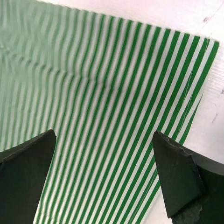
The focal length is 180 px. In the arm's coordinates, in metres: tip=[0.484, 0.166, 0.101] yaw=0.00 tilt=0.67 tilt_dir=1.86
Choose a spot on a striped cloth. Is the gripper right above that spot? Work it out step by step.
Striped cloth: at (79, 70)
Going straight down, the gripper lands at: (119, 113)
Offset right in the picture ≈ -0.048 m
Offset up in the picture ≈ 0.050 m
Picture right, in the arm's axes = (cos(yaw), sin(yaw)) = (cos(0.00), sin(0.00)) = (1.000, 0.000)
Picture up, in the arm's axes = (-sin(yaw), cos(yaw)) = (0.000, 1.000)
Move = offset right × picture right + offset up × picture up = -0.048 × (1.000, 0.000) + 0.050 × (0.000, 1.000) = (-0.048, 0.050) m
New position = tip + move = (0.484, 0.166) + (-0.048, 0.050) = (0.436, 0.216) m
Distance to move = √((-0.048)² + 0.050²) = 0.069 m
Lined up (within 0.02 m)? 0.069 ≥ 0.02, so no
